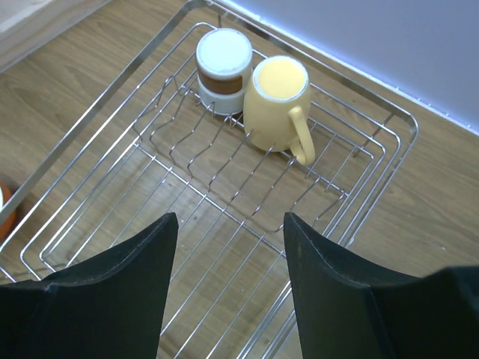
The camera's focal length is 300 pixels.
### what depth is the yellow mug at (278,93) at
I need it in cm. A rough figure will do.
29 cm.

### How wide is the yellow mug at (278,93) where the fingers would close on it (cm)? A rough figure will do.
Around 8 cm across.

